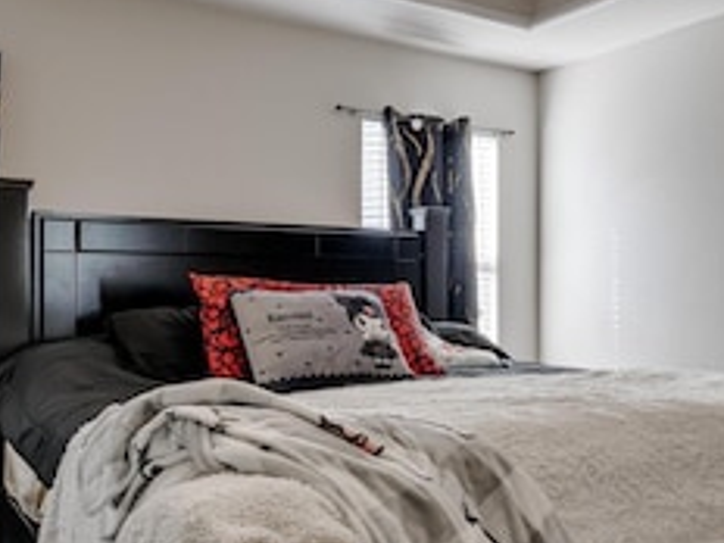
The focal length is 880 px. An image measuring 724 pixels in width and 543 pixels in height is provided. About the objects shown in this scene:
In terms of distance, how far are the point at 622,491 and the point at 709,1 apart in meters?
2.76

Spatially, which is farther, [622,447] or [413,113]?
[413,113]

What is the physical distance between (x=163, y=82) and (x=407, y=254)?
4.19 ft

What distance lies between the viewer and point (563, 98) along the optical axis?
15.7 ft

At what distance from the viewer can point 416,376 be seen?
2.87 metres

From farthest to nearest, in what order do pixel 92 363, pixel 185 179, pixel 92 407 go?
pixel 185 179, pixel 92 363, pixel 92 407

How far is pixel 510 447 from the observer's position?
1.64 meters

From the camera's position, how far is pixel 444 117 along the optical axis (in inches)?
180

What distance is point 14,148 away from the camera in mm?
3462

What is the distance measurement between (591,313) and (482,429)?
3.06 m

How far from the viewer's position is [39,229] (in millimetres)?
3207

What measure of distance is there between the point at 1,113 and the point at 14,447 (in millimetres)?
1467

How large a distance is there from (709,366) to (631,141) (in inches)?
47.0

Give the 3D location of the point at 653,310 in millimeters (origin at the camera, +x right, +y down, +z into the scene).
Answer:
(1437, 192, 4198)

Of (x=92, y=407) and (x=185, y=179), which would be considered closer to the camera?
(x=92, y=407)

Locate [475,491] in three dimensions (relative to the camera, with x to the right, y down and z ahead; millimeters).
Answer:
(203, 384, 1509)

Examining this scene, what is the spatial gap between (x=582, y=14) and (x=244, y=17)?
1.51 m

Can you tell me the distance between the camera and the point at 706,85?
396cm

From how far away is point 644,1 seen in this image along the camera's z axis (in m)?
3.75

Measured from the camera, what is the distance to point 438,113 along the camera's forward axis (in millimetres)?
4558

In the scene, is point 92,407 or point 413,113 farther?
point 413,113

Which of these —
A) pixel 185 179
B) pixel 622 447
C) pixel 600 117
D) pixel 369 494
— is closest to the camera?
pixel 369 494

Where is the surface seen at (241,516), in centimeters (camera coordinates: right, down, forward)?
(-16, 34, 121)
